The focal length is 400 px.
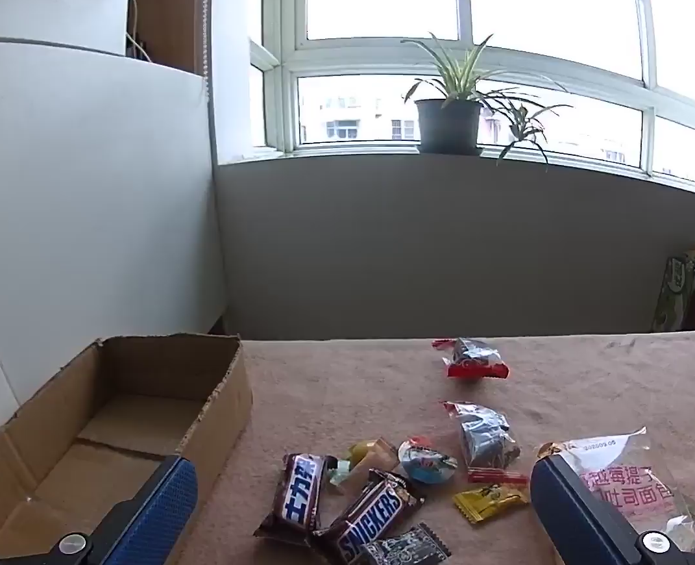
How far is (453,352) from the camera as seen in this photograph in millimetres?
355

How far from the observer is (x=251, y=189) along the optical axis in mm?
805

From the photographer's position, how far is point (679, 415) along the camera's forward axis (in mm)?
263

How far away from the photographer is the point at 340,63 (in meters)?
1.353

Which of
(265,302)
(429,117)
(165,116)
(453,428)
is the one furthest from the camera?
(265,302)

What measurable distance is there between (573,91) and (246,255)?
1455 mm

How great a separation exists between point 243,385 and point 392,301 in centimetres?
60.2

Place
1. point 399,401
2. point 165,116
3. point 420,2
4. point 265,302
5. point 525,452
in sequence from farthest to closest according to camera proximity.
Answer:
point 420,2, point 265,302, point 165,116, point 399,401, point 525,452

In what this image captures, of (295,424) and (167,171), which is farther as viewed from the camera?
(167,171)

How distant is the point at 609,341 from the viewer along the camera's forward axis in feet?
1.304

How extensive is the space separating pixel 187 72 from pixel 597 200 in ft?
2.916

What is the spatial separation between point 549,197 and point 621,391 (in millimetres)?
574

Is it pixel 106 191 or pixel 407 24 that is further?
pixel 407 24

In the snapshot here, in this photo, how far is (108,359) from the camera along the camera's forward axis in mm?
333

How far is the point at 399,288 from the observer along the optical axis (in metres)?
0.856

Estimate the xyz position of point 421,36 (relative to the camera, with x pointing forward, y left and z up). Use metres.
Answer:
(1.329, -0.269, 0.969)

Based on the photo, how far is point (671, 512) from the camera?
0.137 metres

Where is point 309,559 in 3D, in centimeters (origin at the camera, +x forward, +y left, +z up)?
(18.3, 2.3, -15.2)

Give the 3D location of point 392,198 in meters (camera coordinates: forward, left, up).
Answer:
(0.799, -0.090, 0.172)

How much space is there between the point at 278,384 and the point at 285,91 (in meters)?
1.333

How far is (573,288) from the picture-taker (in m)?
0.835

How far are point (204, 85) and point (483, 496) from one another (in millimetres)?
825

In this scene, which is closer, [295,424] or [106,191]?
[295,424]
